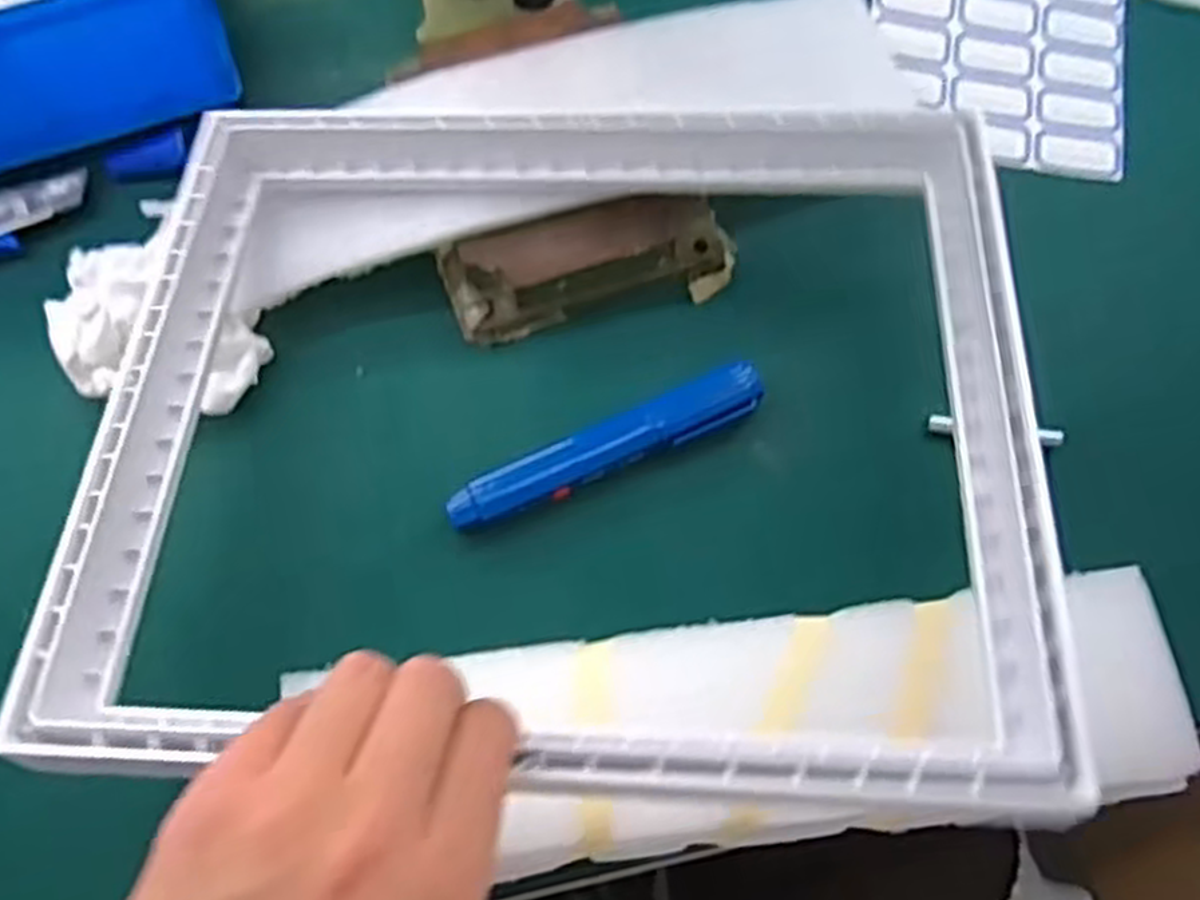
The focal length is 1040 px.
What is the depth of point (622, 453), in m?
0.446
